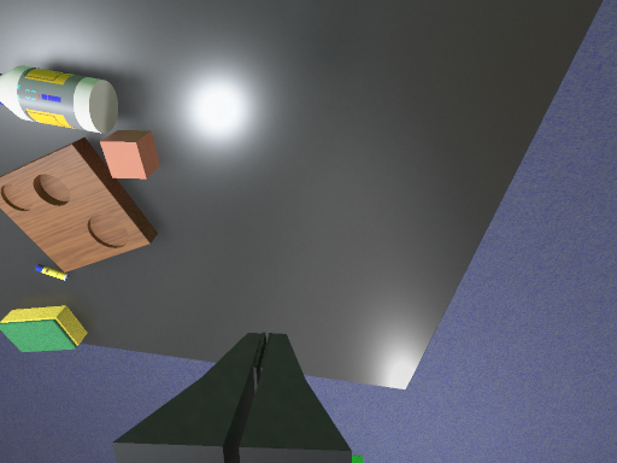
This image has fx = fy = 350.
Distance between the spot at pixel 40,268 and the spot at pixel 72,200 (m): 0.170
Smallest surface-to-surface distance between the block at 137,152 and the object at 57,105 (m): 0.007
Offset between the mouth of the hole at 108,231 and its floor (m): 0.006
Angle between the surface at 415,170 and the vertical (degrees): 90
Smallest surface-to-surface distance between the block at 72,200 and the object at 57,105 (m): 0.023
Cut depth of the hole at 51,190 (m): 0.012
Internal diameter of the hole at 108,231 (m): 0.053
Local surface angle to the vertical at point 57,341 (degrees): 90
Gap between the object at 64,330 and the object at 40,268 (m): 0.068
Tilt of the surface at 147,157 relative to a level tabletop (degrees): 89
